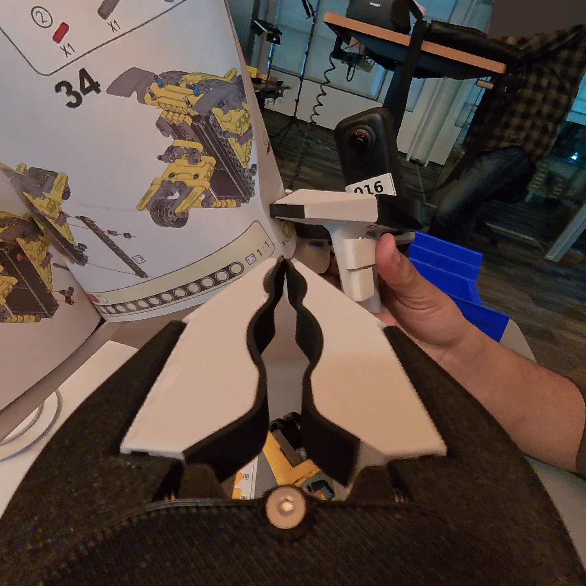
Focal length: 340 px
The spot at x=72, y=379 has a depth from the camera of 0.325 m.
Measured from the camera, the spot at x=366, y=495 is 0.056 m away.
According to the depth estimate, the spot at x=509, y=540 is 0.052 m from the camera.
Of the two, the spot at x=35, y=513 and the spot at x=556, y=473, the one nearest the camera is the spot at x=35, y=513.
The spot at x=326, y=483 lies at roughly 0.216 m from the camera.
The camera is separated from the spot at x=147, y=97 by 0.113 m.
